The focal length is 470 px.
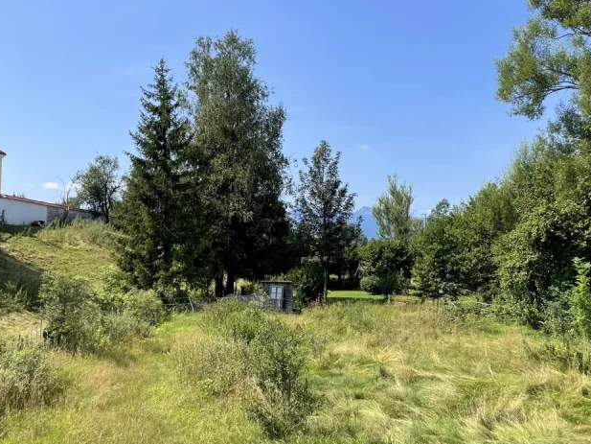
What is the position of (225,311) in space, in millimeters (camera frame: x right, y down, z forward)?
(-2029, 2578, 13601)

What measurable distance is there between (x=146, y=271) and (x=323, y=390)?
1325 cm

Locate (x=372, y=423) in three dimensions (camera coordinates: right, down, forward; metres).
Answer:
(0.99, 2.59, 6.06)

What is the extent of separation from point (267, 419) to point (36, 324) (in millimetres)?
9592

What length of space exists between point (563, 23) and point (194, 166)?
15.2 metres

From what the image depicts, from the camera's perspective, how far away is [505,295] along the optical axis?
1717cm

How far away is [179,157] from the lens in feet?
67.3

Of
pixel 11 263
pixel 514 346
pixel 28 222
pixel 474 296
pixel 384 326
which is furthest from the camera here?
pixel 28 222

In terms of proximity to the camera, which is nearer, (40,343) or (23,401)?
(23,401)

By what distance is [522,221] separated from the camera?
17.0 metres

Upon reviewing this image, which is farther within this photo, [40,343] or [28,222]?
[28,222]

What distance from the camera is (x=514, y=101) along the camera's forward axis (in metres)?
16.5

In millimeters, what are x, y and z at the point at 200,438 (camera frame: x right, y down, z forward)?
(-1141, 2603, 5686)

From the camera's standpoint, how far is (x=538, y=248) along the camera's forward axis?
593 inches

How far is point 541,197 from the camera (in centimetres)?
1723

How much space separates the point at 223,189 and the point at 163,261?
535 centimetres

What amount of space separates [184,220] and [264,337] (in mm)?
12577

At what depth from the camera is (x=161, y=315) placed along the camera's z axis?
15698mm

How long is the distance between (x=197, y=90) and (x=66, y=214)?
53.8 feet

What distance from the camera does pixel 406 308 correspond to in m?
18.1

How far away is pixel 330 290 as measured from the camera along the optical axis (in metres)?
40.7

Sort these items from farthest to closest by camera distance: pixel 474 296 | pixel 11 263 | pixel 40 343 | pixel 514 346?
pixel 474 296, pixel 11 263, pixel 514 346, pixel 40 343

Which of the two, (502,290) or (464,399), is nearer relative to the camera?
(464,399)
